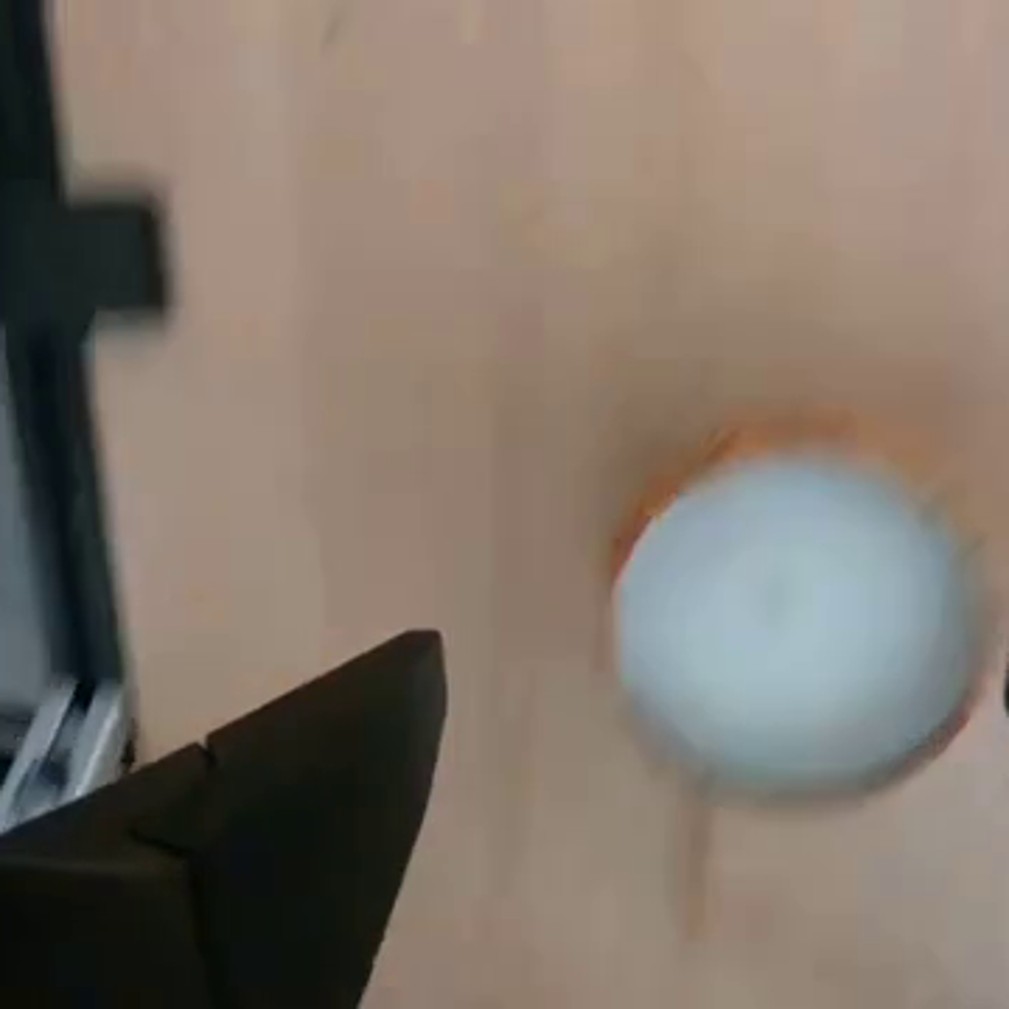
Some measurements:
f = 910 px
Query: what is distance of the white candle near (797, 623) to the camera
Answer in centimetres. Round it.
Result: roughly 14cm
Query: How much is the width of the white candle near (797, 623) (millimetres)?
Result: roughly 58mm
